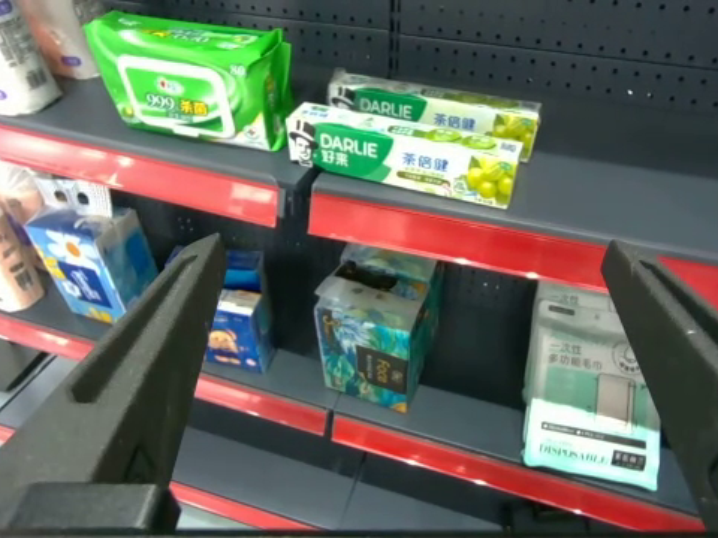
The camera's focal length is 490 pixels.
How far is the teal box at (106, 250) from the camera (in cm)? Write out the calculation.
Real span ≈ 15.2 cm
Edges: (54, 279), (142, 231)
Apparent span = √((142 - 54)² + (279 - 231)²) = 100 px
Depth = focal length · real span / apparent span = 490 · 15.2 / 100 = 74.5 cm
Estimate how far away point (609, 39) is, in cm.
55.4
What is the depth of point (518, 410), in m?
0.72
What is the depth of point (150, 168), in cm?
47.5
